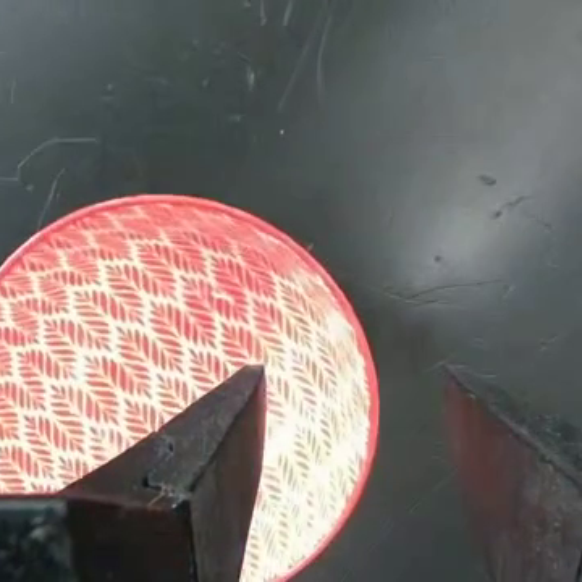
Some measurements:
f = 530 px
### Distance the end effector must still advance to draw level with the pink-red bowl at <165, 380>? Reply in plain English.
Projected onto the approach axis, the distance from the fingertips to the pink-red bowl at <165, 380> comes to 70 millimetres.

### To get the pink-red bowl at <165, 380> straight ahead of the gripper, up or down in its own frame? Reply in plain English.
To aim directly at the pink-red bowl at <165, 380>, the end effector must shift, in its own frame, down.

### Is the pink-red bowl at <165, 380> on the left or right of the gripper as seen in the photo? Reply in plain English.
With the gripper as reference, the pink-red bowl at <165, 380> sits to the left.

